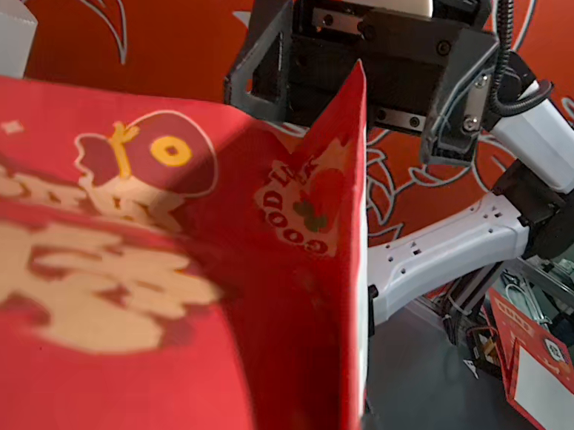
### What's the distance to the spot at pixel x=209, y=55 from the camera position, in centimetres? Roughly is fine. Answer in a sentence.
Along the camera's viewing axis, the spot at pixel x=209, y=55 is 77 centimetres out.

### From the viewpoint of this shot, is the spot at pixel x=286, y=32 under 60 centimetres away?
Yes.

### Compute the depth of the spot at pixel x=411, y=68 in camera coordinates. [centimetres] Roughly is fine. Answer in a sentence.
The camera is separated from the spot at pixel x=411, y=68 by 27 centimetres.

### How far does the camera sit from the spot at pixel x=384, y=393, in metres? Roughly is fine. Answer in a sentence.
Looking through the camera, the spot at pixel x=384, y=393 is about 0.64 metres away.

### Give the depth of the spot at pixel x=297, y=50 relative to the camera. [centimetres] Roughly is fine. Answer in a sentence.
The depth of the spot at pixel x=297, y=50 is 26 centimetres.

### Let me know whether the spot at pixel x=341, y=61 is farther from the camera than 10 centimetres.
Yes.

